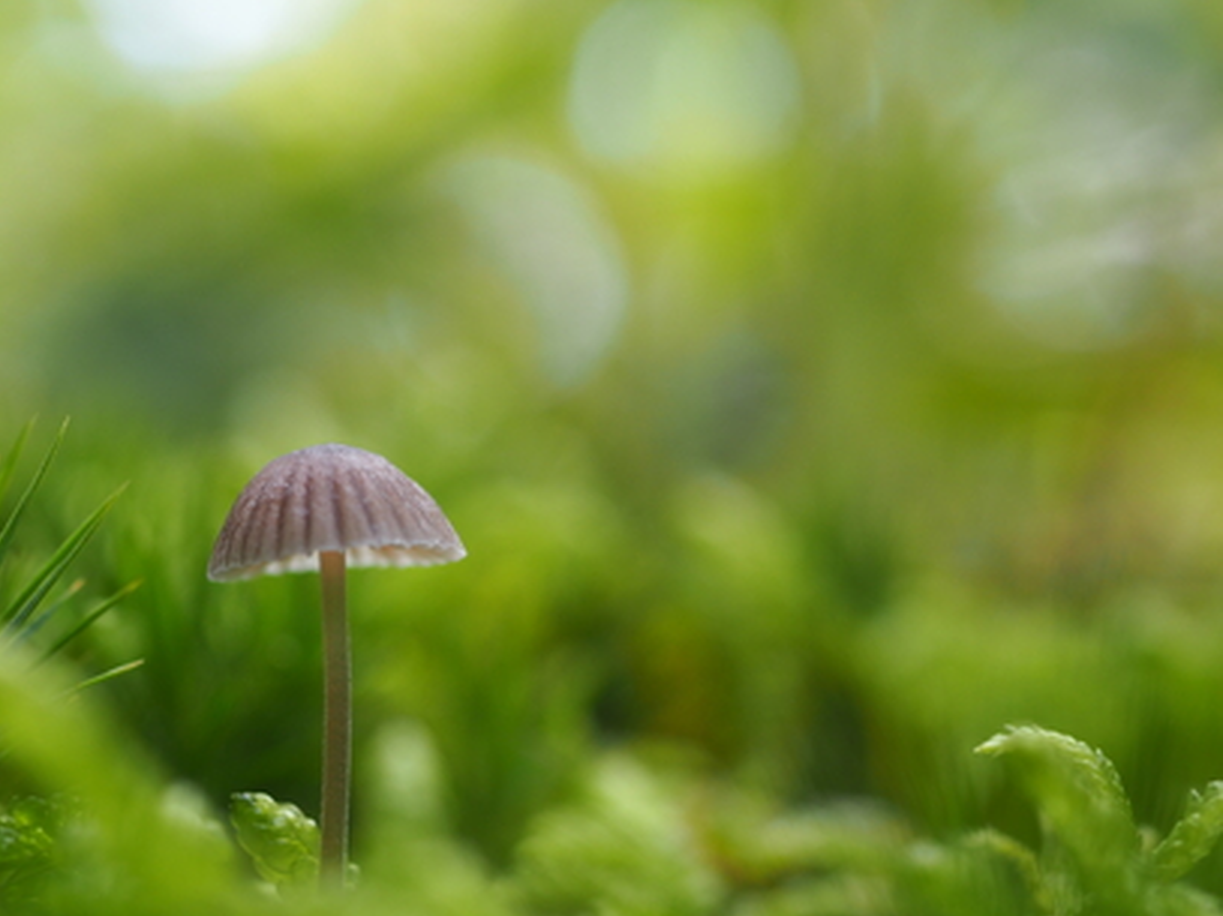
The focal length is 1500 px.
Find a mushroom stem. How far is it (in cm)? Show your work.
Position in the image: (335, 722)
Endpoints: (335, 554), (335, 884)
Size in the image = 884 − 554 = 330 px
True size ≈ 1.9 cm
Depth = focal length × true size ÷ size in the image = 1500 × 1.9 ÷ 330 = 8.6 cm
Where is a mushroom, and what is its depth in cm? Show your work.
Position in the image: (332, 539)
Endpoints: (332, 445), (335, 881)
Size in the image = √((335 − 332)² + (881 − 445)²) = 436 px
True size ≈ 2.6 cm
Depth = focal length × true size ÷ size in the image = 1500 × 2.6 ÷ 436 = 8.9 cm
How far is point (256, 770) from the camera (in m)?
0.117
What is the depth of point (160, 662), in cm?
11.5
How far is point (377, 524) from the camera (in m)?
0.088
